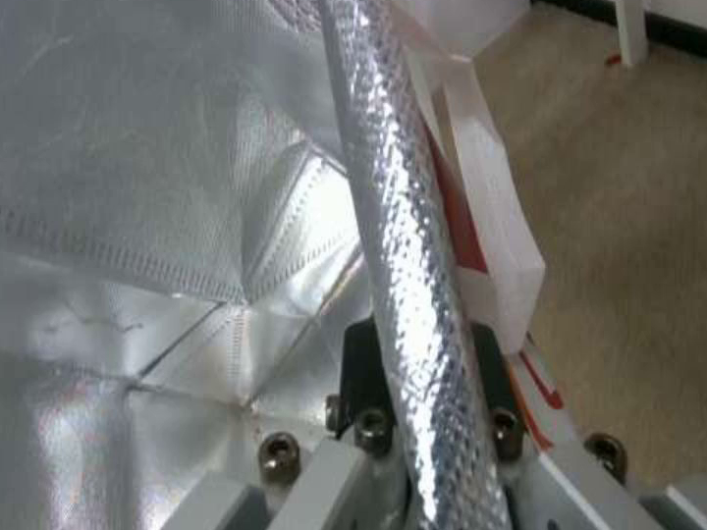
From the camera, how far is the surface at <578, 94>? The depth is 111.7cm.
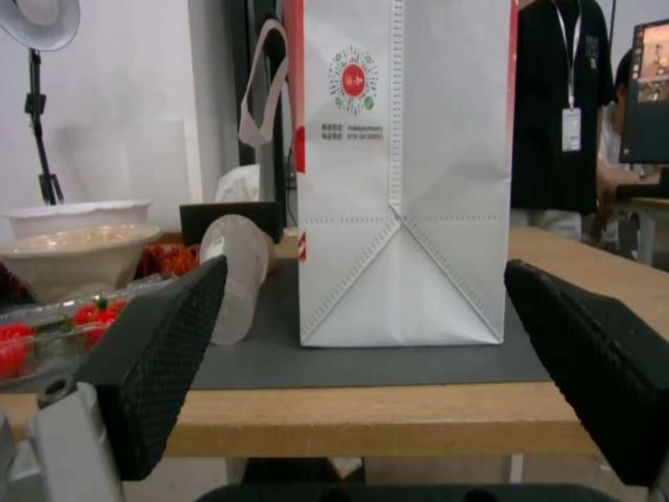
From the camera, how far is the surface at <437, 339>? The depth is 31.3cm.
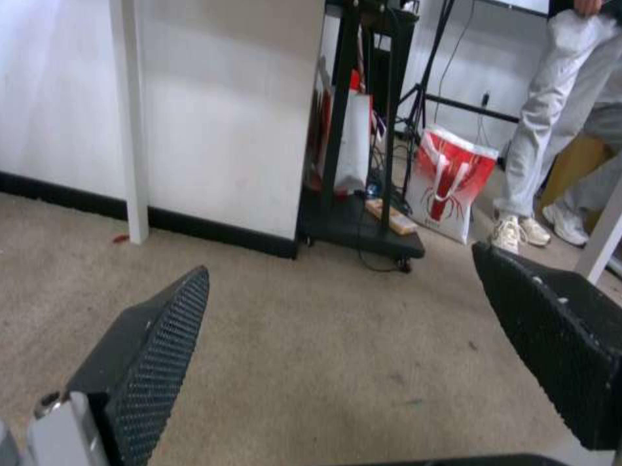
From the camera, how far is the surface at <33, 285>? The depth is 67.5cm.
